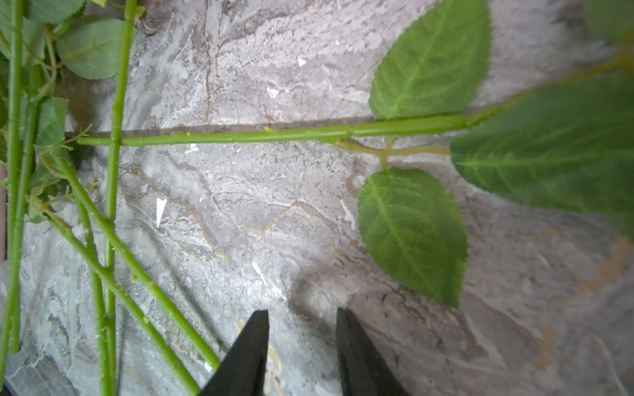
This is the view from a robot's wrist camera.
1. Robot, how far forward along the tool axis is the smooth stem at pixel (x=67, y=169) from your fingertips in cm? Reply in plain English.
The smooth stem at pixel (x=67, y=169): 8.8 cm.
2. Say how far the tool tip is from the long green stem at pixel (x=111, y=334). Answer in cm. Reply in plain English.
15.6 cm in a straight line.
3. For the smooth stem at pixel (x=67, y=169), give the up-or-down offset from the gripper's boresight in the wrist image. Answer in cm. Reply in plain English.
Nudge it 3.1 cm up.
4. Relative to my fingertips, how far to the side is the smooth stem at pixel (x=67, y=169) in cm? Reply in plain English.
It comes to 17.5 cm to the left.
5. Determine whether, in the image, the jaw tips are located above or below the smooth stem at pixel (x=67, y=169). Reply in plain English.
The jaw tips appear below the smooth stem at pixel (x=67, y=169) in the image.
